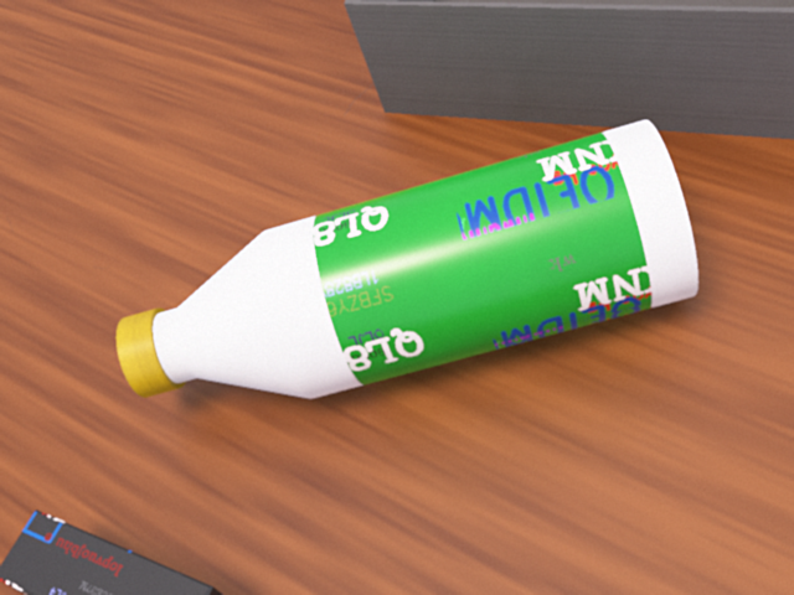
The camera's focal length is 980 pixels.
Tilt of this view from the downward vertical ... 37°
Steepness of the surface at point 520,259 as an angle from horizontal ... 43°
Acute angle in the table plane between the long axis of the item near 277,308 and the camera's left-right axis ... 9°
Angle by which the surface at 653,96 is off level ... 90°
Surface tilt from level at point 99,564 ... 0°
